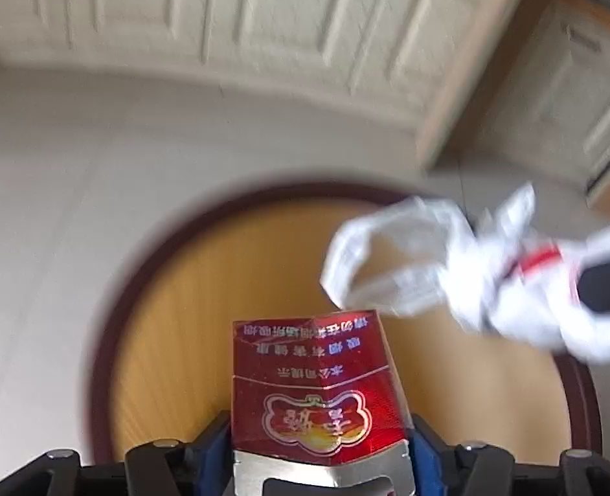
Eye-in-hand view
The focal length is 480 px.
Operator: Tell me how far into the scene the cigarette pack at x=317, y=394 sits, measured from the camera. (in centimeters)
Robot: roughly 13 centimeters
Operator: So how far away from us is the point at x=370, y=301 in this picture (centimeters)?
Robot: roughly 22 centimeters
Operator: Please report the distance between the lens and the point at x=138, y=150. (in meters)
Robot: roughly 0.95 meters
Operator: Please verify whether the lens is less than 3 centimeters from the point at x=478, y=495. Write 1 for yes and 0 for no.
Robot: 0
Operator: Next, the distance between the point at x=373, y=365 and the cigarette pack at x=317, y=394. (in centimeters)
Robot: roughly 2 centimeters
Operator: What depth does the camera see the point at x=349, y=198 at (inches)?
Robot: roughly 11 inches
